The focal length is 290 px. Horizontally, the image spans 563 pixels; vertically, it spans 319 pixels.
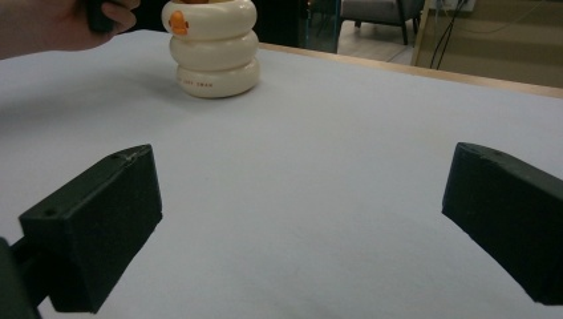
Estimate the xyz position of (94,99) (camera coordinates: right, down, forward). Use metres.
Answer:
(-0.228, -0.074, 0.351)

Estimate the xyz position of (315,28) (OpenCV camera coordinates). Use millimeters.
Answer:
(246, -937, 2067)

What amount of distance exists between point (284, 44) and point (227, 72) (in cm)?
134.8

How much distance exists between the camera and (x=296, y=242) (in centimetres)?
17.1

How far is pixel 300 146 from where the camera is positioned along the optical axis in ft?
0.837

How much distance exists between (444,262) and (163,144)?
23.4 centimetres

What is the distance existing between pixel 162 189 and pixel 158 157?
4.6cm

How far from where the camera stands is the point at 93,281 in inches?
2.39

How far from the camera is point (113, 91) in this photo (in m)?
0.371

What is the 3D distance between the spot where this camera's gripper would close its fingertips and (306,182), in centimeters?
10.3

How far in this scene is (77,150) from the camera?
25.9 centimetres

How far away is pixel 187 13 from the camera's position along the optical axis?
284mm

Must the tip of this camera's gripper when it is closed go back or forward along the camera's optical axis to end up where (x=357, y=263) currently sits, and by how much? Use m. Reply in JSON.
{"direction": "forward", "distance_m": 0.045}

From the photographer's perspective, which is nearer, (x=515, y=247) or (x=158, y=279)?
(x=515, y=247)

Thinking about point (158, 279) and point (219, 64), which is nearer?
point (158, 279)

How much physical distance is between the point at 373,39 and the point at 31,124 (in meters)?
3.603

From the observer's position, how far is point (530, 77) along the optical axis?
1.207 m

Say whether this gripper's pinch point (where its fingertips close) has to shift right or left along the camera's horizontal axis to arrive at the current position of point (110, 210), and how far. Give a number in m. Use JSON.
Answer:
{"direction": "left", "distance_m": 0.048}

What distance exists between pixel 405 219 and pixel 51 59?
1.985 feet

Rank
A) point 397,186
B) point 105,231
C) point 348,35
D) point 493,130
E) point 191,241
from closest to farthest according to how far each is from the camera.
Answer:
1. point 105,231
2. point 191,241
3. point 397,186
4. point 493,130
5. point 348,35

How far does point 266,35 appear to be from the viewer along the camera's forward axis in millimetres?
1473

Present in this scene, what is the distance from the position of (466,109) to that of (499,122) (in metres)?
0.035

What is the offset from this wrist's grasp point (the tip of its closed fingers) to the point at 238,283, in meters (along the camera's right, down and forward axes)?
(-0.031, 0.059, 0.038)

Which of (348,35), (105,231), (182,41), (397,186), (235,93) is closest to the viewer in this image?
(105,231)

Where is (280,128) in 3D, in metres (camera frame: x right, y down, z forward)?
(0.000, -0.030, 0.282)

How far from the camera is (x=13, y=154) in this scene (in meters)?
0.256
